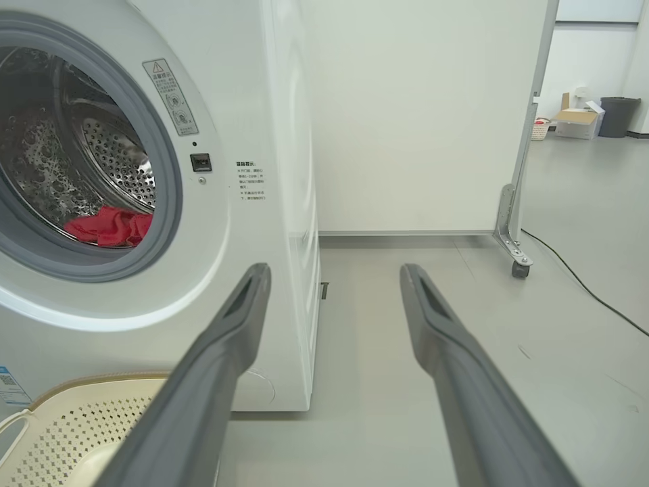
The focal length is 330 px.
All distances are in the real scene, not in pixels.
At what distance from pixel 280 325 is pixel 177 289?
154 millimetres

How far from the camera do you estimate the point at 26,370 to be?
1.700ft

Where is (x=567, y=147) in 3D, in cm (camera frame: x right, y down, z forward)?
(182.6, -72.0, 249.9)

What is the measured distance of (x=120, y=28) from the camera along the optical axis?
33.5cm

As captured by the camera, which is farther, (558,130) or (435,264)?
(558,130)

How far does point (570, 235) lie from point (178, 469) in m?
1.427

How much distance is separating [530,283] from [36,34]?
1089mm

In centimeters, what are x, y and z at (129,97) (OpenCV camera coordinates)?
(-21.2, -15.9, 36.4)

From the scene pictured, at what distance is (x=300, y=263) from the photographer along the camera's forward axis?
0.504m

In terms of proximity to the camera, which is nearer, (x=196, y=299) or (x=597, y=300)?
(x=196, y=299)

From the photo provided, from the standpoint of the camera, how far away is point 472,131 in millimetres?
915

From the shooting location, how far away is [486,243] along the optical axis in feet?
3.761

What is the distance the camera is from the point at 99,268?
1.469ft

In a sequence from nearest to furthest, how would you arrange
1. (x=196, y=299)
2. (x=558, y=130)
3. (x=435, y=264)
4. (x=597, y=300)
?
(x=196, y=299) → (x=597, y=300) → (x=435, y=264) → (x=558, y=130)

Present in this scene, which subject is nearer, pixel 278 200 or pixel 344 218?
pixel 278 200

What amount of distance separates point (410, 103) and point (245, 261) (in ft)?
2.277

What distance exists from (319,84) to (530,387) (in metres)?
0.842

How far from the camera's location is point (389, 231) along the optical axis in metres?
1.064

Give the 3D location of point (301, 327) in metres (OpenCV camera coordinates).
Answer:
(-0.035, 0.124, 0.485)

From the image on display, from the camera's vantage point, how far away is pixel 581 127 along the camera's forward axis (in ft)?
9.459

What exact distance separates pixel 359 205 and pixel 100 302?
0.734 m

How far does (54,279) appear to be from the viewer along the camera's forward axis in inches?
18.09

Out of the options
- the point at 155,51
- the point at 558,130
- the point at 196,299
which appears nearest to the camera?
the point at 155,51
